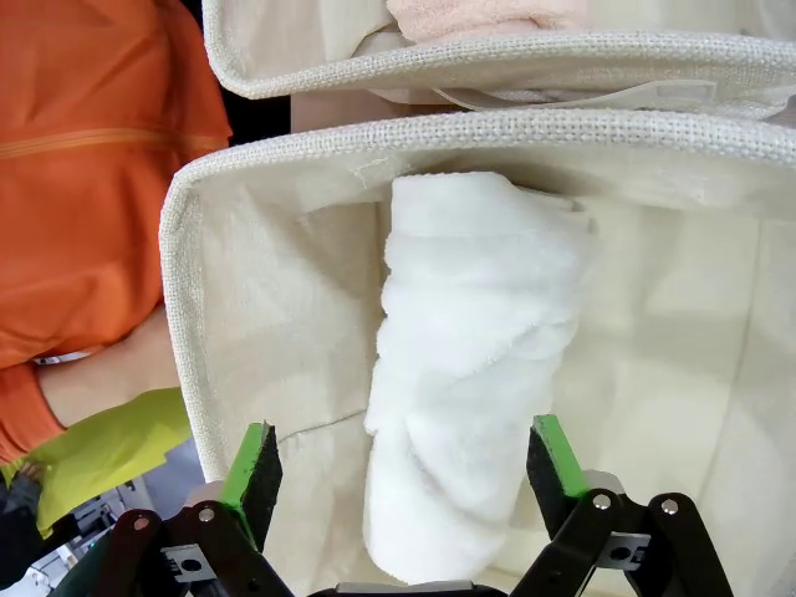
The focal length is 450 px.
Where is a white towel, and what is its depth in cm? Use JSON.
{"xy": [473, 361], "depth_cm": 16.4}
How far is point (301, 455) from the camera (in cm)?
22.2
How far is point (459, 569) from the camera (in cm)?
20.1
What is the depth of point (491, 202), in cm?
14.0
